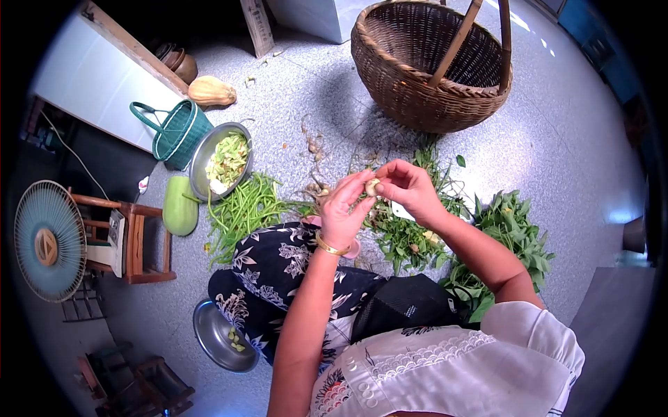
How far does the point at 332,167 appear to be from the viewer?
0.760 meters

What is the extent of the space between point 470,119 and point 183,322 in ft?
4.679

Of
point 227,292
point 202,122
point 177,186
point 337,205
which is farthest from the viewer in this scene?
point 202,122

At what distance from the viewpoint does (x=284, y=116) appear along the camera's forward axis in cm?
81.6

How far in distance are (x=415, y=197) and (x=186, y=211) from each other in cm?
83.8

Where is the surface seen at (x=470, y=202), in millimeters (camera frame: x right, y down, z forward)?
(493, -38, 669)

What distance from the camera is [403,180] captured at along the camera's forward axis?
333 millimetres

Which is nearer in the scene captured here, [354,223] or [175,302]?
[354,223]

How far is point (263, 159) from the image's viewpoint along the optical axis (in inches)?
31.85

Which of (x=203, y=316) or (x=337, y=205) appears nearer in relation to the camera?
(x=337, y=205)

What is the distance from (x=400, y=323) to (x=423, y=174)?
0.225 metres

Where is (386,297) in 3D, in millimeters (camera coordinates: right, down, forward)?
(81, 138, 319)

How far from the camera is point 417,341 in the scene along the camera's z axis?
0.695 feet

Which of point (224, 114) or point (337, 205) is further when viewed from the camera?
point (224, 114)

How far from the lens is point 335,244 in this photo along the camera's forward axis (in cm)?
31.2

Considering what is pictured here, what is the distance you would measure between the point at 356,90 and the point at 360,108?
0.311 feet

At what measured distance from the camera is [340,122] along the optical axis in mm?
780

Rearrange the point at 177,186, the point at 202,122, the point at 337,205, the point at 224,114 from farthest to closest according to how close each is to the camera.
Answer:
the point at 224,114 > the point at 202,122 > the point at 177,186 > the point at 337,205

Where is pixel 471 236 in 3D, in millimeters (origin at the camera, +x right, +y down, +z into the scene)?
(203, 36, 271)

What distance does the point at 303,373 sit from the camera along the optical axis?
25.0cm

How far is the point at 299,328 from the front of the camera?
0.290m

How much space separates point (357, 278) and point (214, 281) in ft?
0.929

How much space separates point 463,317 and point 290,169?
0.724 meters
